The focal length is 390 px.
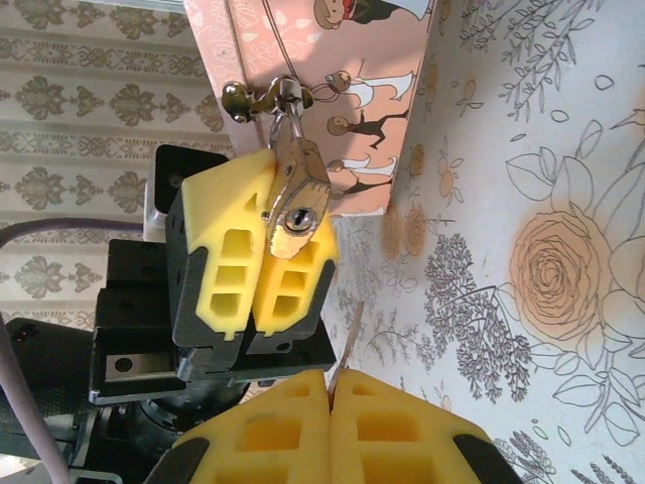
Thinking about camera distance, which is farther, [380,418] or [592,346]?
[592,346]

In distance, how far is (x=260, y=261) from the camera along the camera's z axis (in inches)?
5.36

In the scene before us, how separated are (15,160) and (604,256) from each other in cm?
77.2

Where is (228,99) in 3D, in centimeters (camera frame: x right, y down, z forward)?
(-3.8, -5.6, 15.5)

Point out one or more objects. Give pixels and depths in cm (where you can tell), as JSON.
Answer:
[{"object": "key", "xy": [350, 331]}, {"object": "padlock", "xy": [296, 207], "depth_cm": 11.2}, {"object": "hasp", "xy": [252, 99], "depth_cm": 15.6}, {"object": "pink tin", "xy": [343, 40], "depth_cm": 14.3}]

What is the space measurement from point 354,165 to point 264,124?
53mm

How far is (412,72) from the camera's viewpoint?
6.14 inches

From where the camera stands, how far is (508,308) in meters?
0.139

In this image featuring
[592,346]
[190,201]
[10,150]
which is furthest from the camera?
[10,150]

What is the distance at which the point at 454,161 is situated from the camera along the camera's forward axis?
0.589 ft

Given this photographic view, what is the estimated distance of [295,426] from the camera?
71 millimetres

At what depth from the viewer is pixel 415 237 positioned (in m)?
0.221

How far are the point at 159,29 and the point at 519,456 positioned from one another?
0.743 metres

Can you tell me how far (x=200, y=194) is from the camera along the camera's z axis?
135 millimetres

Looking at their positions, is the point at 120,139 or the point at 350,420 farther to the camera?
the point at 120,139

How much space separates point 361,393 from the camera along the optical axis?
0.080m

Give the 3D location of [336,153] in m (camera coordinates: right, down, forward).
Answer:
(0.005, -0.043, 0.193)
